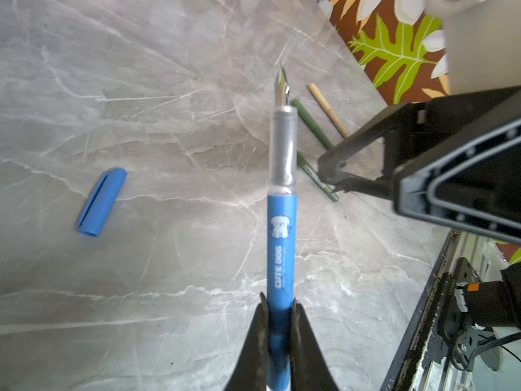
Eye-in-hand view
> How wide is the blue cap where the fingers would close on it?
2 centimeters.
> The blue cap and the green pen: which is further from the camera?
The green pen.
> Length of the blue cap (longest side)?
6 centimeters.
